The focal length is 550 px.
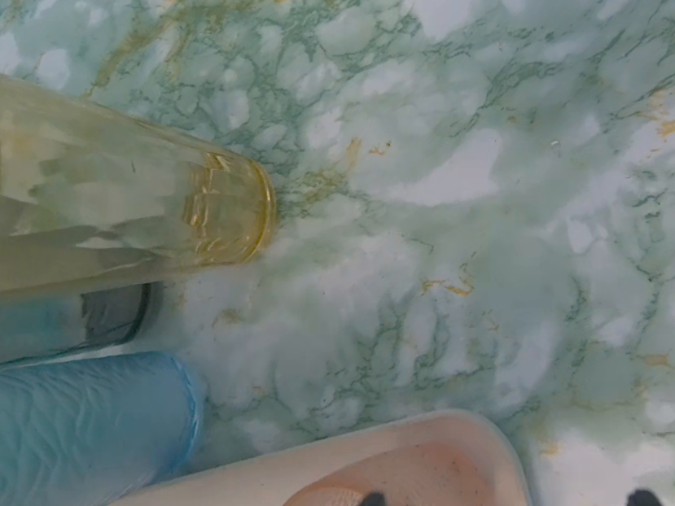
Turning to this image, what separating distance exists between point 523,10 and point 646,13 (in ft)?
0.190

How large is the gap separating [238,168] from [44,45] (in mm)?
222

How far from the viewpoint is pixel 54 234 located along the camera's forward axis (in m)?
0.238

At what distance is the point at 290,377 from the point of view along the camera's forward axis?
12.80 inches

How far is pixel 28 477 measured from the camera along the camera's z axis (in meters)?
0.288

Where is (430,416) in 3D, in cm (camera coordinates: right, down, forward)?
(4.5, 7.1, 25.9)

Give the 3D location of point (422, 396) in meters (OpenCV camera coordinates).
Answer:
(0.044, 0.067, 0.276)

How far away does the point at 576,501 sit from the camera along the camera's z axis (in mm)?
230

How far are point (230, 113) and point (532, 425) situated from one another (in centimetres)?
23.9

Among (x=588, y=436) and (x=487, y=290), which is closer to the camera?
(x=588, y=436)

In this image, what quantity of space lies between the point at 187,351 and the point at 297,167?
0.415ft

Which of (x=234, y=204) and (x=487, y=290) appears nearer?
(x=487, y=290)

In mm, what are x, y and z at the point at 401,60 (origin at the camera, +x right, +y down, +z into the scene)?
(34, -94, 282)

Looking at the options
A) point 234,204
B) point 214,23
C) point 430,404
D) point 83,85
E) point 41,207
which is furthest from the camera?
point 83,85

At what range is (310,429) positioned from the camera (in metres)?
0.317

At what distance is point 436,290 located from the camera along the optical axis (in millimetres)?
271

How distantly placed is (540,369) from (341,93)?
0.172m

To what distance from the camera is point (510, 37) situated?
0.246m

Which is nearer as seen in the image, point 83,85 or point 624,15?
point 624,15

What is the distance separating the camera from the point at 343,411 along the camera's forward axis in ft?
0.997

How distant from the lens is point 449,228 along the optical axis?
0.266m

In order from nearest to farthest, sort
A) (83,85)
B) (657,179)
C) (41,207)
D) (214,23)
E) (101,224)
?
(657,179) < (41,207) < (101,224) < (214,23) < (83,85)

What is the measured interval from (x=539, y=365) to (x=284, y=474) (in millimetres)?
154
